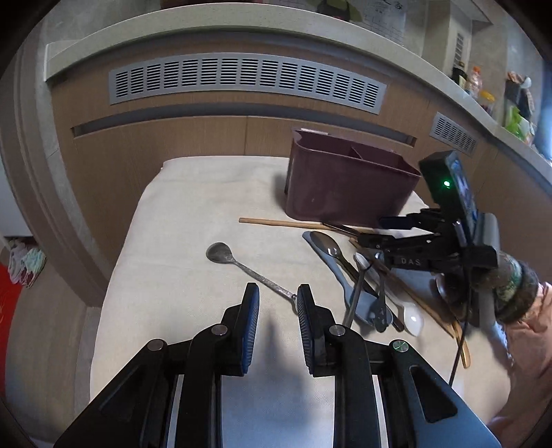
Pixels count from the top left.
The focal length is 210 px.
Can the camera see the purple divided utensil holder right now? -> yes
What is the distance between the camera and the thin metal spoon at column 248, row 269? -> 0.221 m
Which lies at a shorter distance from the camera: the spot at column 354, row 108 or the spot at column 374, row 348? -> the spot at column 374, row 348
